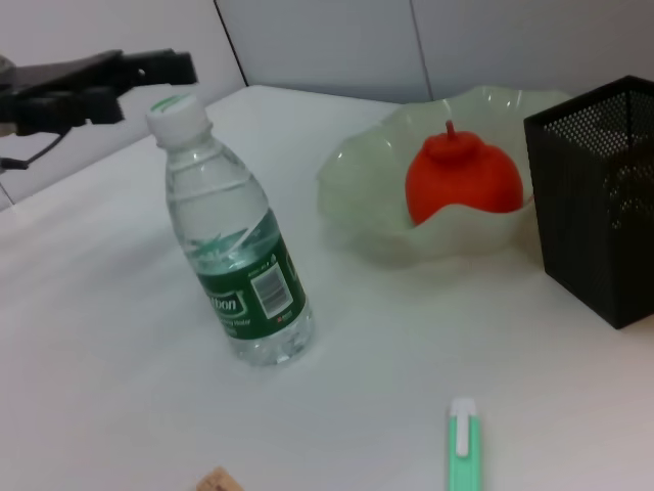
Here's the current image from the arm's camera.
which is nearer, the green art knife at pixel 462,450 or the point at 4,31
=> the green art knife at pixel 462,450
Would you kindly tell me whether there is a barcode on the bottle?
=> Yes, there is.
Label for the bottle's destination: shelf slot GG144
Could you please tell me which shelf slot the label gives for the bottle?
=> Shelf slot GG144.
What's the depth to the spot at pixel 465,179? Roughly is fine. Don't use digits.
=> forty-three centimetres
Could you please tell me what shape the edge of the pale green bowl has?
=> The bowl's edge is wavy, like ruffled petals.
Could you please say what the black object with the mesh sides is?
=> It is a black mesh container, like a pen holder.
